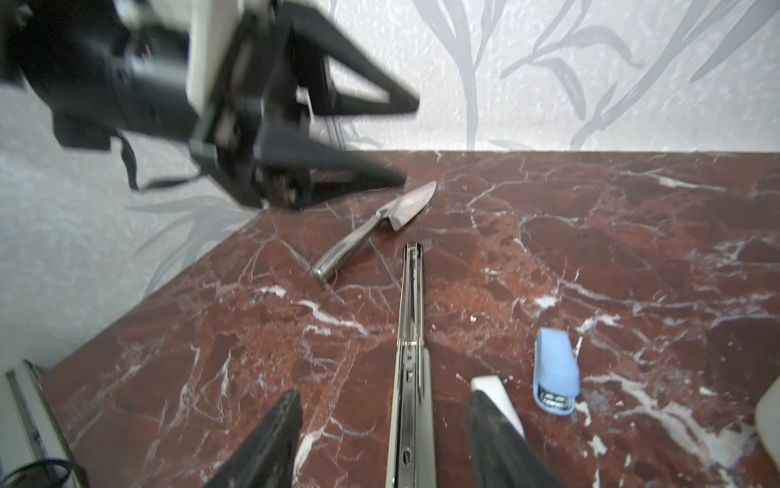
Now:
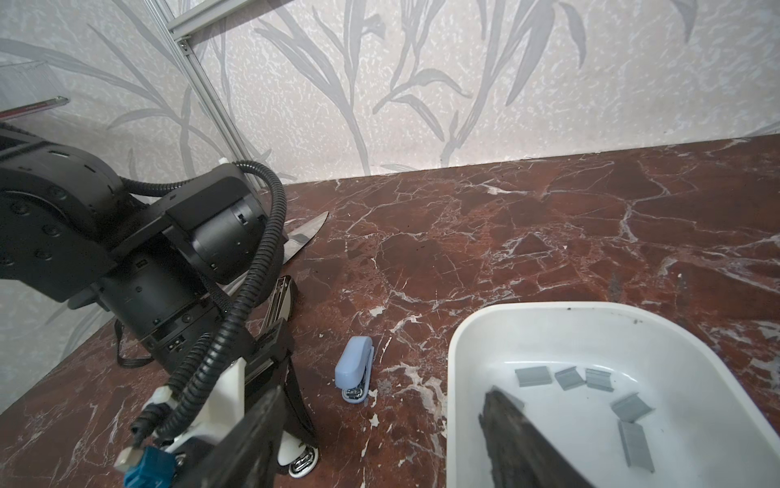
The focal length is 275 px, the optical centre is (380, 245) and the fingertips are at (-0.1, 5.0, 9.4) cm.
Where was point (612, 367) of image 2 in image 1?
out of view
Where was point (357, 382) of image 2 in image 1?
[576, 390]
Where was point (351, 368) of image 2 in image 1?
[568, 370]
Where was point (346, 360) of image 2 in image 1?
[554, 358]
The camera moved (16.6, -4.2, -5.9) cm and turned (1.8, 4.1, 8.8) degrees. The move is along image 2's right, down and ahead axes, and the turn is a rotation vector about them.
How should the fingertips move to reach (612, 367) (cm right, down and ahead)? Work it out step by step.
In image 1: out of view, so can't triangulate
Estimated depth ≈ 23.1 cm
Right of the camera ≈ 19.6 cm
Down from the camera ≈ 9.6 cm
From the fingertips = (right, down, depth) - fingertips = (19.6, 9.6, 23.1) - (-0.1, 5.0, 9.4) = (19.7, 4.6, 13.7) cm
Between the fingers? no
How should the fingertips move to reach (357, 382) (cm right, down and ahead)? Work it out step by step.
In image 1: (576, 390)
Lens distortion: small
With the camera's turn undone = (576, 390) rotated by (-1.8, -4.1, -8.8) degrees = (570, 364)
Disparity in x = 570 - 357 = 213 px
Pixels from centre = 570 - 380 = 190 px
Depth = (focal length × move right - pixels from centre × move ahead) / disparity = (275 × 16.6 - 190 × (-5.9)) / 213 = (4565 - (-1121)) / 213 = 5686 / 213 = 26.7 cm
Right of the camera ≈ -2.2 cm
Down from the camera ≈ 12.4 cm
From the fingertips = (right, down, depth) - fingertips = (-2.2, 12.4, 26.7) - (-0.1, 5.0, 9.4) = (-2.1, 7.4, 17.3) cm
Between the fingers? no
